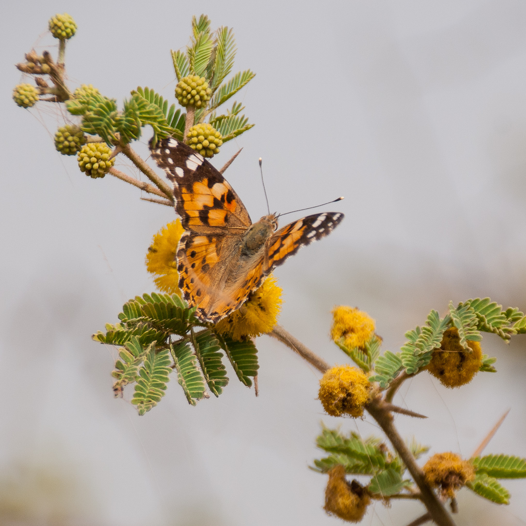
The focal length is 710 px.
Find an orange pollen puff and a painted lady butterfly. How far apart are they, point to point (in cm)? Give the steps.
Orange pollen puff: pixel (165, 258), depth ~ 14.2 cm
Painted lady butterfly: pixel (225, 234), depth ~ 15.5 cm
Difference in the image plane ~ 1.3 cm
Depth difference = 15.5 - 14.2 = 1.3 cm
Straight-line distance = sqrt(difference in the image plane**2 + depth difference**2) = sqrt(1.3**2 + 1.3**2) = 1.8 cm
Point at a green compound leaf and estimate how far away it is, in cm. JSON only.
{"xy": [160, 313], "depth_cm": 12.8}
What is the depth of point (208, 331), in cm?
13.4
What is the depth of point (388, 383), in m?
0.129
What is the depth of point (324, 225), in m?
0.140
